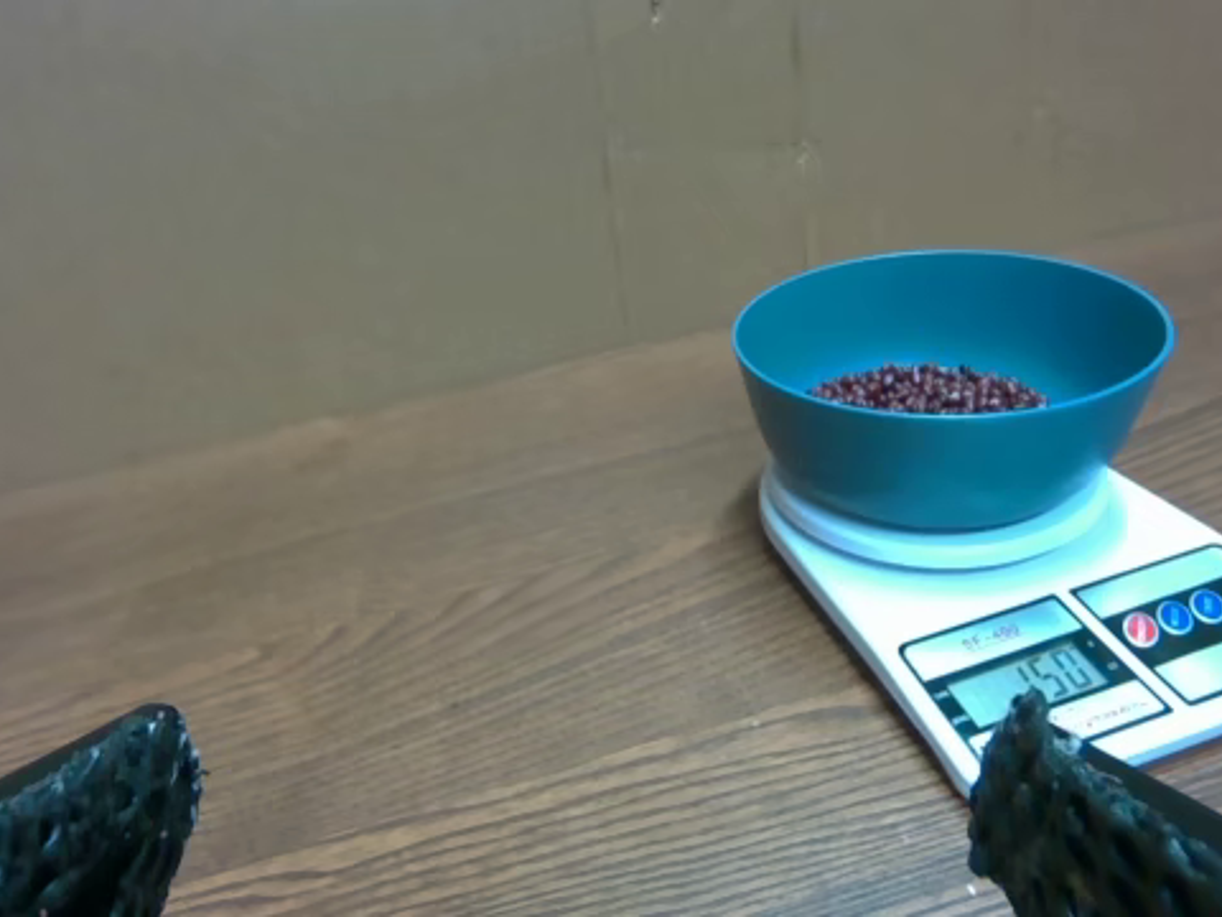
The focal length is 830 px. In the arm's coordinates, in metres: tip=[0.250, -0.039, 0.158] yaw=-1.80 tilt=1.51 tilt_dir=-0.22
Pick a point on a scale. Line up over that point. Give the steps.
Scale: at (1108, 648)
Going straight down, the gripper lands: below the picture
Gap right in the picture: about 0.159 m
Gap up in the picture: about 0.151 m
Picture right, in the arm's axes = (cos(yaw), sin(yaw)) = (cos(-1.80), sin(-1.80)) = (-0.227, -0.974)
Picture up, in the arm's axes = (-sin(yaw), cos(yaw)) = (0.974, -0.227)
Move = gap right * picture right + gap up * picture up = 0.159 * (-0.227, -0.974) + 0.151 * (0.974, -0.227) = (0.111, -0.189) m
Goal = tip + move = (0.250, -0.039) + (0.111, -0.189) = (0.361, -0.228) m
Length of the move = sqrt(0.111^2 + (-0.189)^2) = 0.219 m
Lined up before moving (within 0.02 m)? 0.219 >= 0.02, so no
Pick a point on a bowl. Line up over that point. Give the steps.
Bowl: at (955, 383)
Going straight down, the gripper lands: below the picture
Gap right in the picture: about 0.149 m
Gap up in the picture: about 0.279 m
Picture right, in the arm's axes = (cos(yaw), sin(yaw)) = (cos(-1.80), sin(-1.80)) = (-0.227, -0.974)
Picture up, in the arm's axes = (-sin(yaw), cos(yaw)) = (0.974, -0.227)
Move = gap right * picture right + gap up * picture up = 0.149 * (-0.227, -0.974) + 0.279 * (0.974, -0.227) = (0.238, -0.208) m
Goal = tip + move = (0.250, -0.039) + (0.238, -0.208) = (0.488, -0.247) m
Length of the move = sqrt(0.238^2 + (-0.208)^2) = 0.316 m
Lined up before moving (within 0.02 m)? 0.316 >= 0.02, so no
